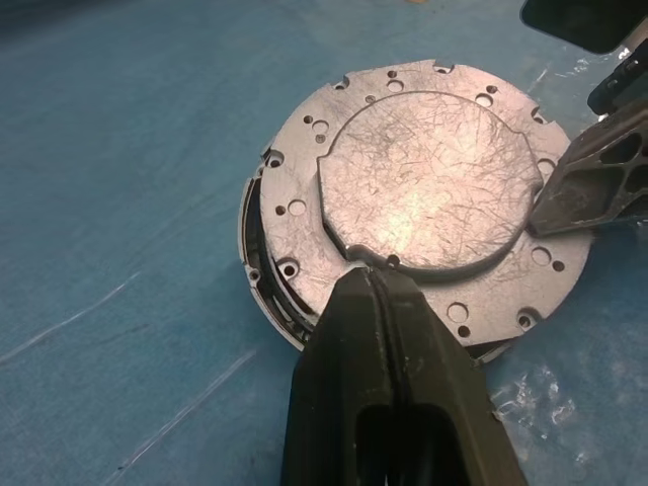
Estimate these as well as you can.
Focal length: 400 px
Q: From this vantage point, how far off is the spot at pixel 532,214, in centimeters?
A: Roughly 11 centimeters from the viewpoint.
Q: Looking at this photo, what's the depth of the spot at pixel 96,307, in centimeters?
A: Estimated at 15 centimeters.
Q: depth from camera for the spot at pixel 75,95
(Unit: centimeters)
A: 25 centimeters or so.
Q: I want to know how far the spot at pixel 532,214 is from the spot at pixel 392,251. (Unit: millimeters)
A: That's roughly 43 millimeters.
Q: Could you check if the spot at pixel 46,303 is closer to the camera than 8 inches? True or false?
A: true
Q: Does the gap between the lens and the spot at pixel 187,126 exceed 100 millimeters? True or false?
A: true
